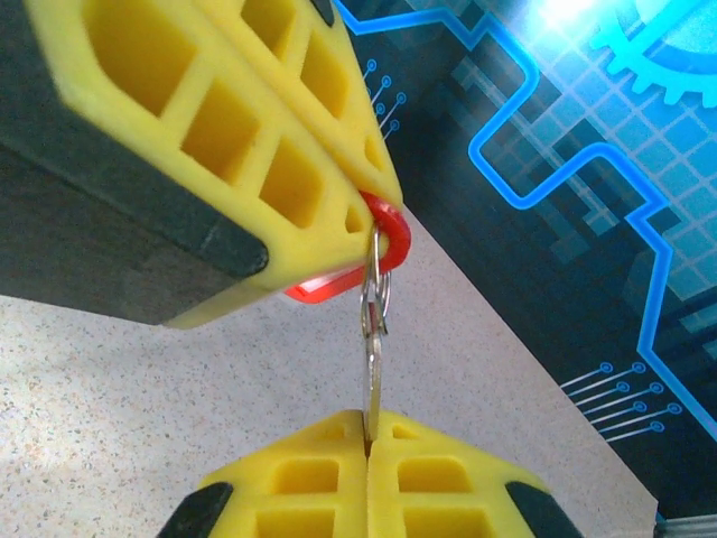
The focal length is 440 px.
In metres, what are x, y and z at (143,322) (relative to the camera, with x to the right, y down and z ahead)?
(-0.036, 0.008, 0.073)

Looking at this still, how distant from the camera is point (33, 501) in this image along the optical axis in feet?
1.068

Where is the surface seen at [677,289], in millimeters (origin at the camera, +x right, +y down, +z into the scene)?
(413, 21, 565)

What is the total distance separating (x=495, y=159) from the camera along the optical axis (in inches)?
25.30

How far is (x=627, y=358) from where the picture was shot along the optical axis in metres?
0.636

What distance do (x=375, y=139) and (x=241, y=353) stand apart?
0.431 metres

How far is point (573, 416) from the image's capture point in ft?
2.281

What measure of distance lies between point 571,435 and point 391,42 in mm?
664

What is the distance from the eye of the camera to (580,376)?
0.690 meters

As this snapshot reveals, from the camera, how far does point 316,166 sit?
60mm

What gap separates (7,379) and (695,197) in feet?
2.394

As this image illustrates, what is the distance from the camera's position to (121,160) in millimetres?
36

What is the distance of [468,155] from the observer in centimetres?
66.4

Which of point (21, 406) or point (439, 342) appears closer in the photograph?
point (21, 406)

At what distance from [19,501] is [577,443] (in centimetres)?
68.5

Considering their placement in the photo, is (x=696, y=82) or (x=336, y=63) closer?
(x=336, y=63)

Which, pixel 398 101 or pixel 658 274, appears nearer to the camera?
pixel 658 274
